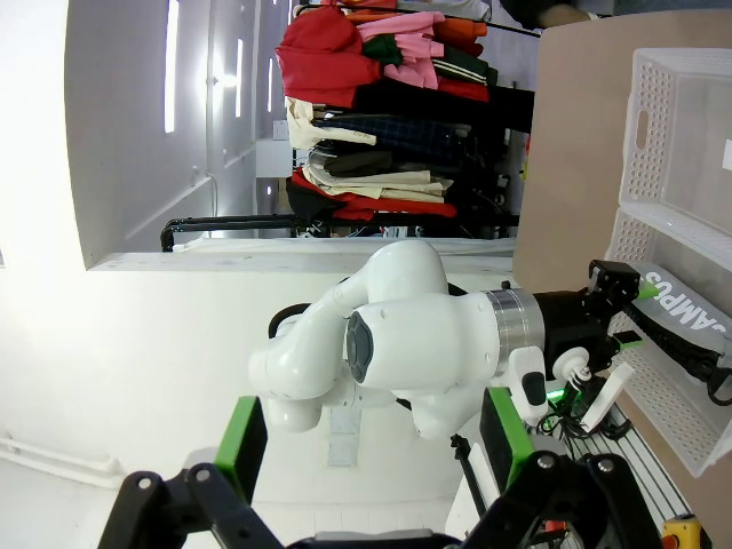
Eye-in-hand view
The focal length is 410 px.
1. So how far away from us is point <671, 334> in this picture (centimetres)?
Roughly 35.8 cm.
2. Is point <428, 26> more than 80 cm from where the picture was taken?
Yes.
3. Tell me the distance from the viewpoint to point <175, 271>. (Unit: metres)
Roughly 1.915 m.
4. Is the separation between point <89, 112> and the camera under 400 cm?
Yes.
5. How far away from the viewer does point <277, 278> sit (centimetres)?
Roughly 194.5 cm.
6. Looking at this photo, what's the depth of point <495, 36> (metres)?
Roughly 2.760 m.
